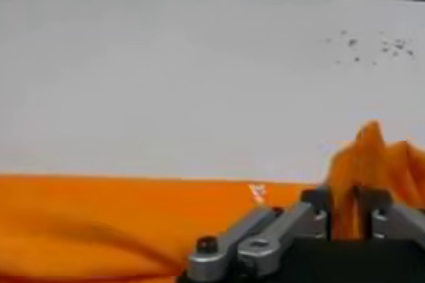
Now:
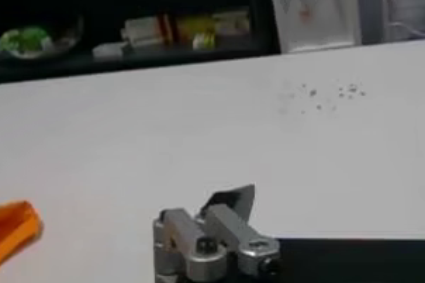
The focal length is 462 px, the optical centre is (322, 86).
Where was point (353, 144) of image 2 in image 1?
[393, 108]
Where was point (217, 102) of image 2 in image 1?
[245, 34]
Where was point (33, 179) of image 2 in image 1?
[29, 84]
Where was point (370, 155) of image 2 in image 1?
[412, 124]
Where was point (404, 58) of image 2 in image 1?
out of view
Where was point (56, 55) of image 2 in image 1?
out of view
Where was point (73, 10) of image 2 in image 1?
out of view
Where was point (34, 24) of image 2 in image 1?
out of view
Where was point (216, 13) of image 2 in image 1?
out of view
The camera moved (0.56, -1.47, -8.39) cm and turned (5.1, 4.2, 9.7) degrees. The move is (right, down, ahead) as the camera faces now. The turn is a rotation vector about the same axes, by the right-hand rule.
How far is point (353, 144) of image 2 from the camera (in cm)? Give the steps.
Match in image 1: (393, 108)
Lens distortion: small
Corrected for the turn = (393, 108) rotated by (-5.1, -4.2, -9.7) degrees = (365, 139)
Disparity in x = 365 − 353 = 12 px
Pixels from centre = 365 − 322 = 43 px
Depth = (focal length × move right − pixels from centre × move ahead) / disparity = (462 × 0.56 − 43 × (-8.39)) / 12 = (258.72 − (-360.77)) / 12 = 619.49 / 12 = 51.6 cm
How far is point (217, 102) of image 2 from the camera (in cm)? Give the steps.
Match in image 1: (245, 34)
Lens distortion: small
Corrected for the turn = (245, 34) rotated by (-5.1, -4.2, -9.7) degrees = (206, 91)
Disparity in x = 206 − 217 = -11 px
Pixels from centre = 206 − 322 = -116 px
Depth = (focal length × move right − pixels from centre × move ahead) / disparity = (462 × 0.56 − (-116) × (-8.39)) / (-11) = (258.72 − 973.24) / (-11) = -714.52 / (-11) = 65.0 cm
